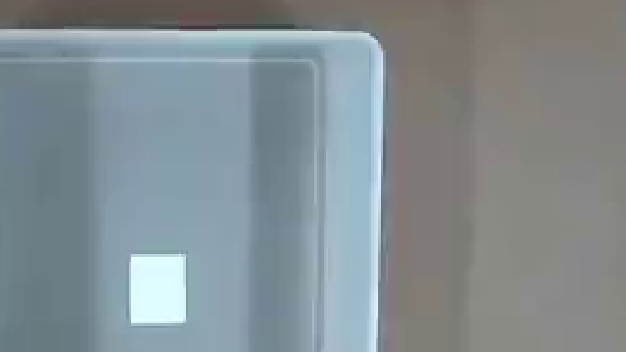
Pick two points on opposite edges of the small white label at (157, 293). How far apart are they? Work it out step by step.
True size ~ 4.5 cm
Edges: (157, 255), (157, 324)
Size in the image = 324 - 255 = 69 px
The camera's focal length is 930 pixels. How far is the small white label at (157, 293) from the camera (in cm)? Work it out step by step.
Depth = focal length * true size / size in the image = 930 * 4.5 / 69 = 60.7 cm
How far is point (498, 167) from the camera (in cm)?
60.9
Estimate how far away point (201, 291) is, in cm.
59.8
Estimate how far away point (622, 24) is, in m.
0.609
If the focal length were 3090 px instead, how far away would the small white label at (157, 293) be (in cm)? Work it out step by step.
Depth = focal length * true size / size in the image = 3090 * 4.5 / 69 = 201.5 cm
